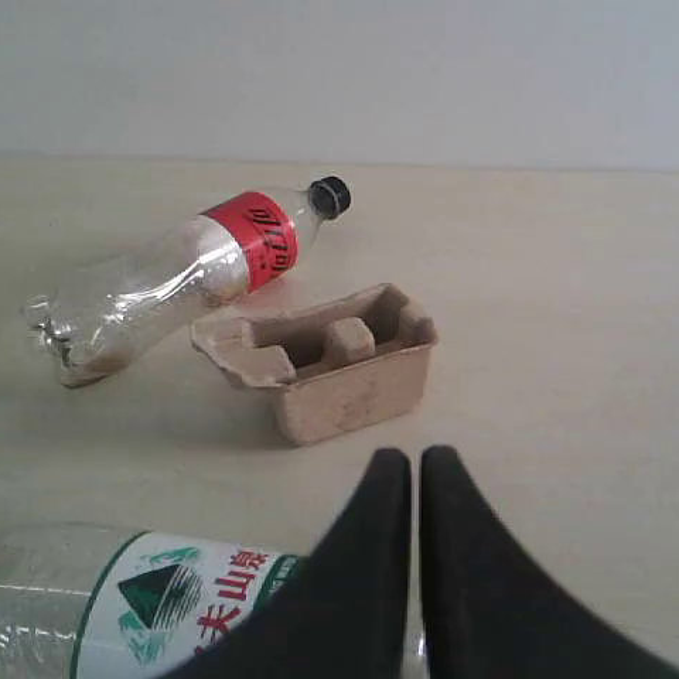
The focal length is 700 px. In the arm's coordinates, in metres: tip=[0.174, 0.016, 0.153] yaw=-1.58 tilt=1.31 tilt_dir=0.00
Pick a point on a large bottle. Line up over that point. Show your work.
Large bottle: pixel (126, 601)
Where the gripper would land: below the picture
Offset right in the picture ~ -0.095 m
Offset up in the picture ~ 0.054 m
Picture right, in the arm's axes = (cos(yaw), sin(yaw)) = (cos(-1.58), sin(-1.58)) = (-0.009, -1.000)
Picture up, in the arm's axes = (-sin(yaw), cos(yaw)) = (1.000, -0.009)
Move = offset right * picture right + offset up * picture up = -0.095 * (-0.009, -1.000) + 0.054 * (1.000, -0.009) = (0.055, 0.095) m
Goal = tip + move = (0.174, 0.016) + (0.055, 0.095) = (0.229, 0.111) m
Distance to move = sqrt(0.055**2 + 0.095**2) = 0.110 m
Lined up before the move (within 0.02 m)? 0.110 >= 0.02, so no
